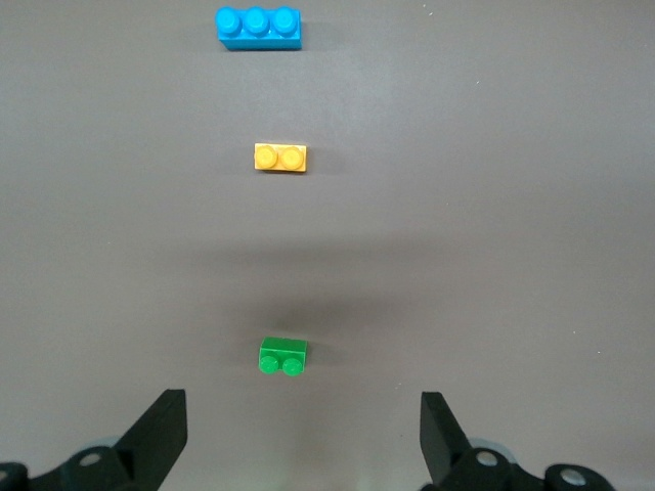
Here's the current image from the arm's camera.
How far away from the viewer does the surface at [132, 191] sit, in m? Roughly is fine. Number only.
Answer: 0.53
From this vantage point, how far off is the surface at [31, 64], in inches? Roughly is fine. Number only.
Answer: 19
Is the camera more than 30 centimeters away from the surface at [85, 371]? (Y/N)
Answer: Y
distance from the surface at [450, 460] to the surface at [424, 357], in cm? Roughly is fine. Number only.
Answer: 49
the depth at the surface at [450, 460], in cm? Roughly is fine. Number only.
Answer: 12
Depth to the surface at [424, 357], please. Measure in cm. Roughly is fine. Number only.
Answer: 59
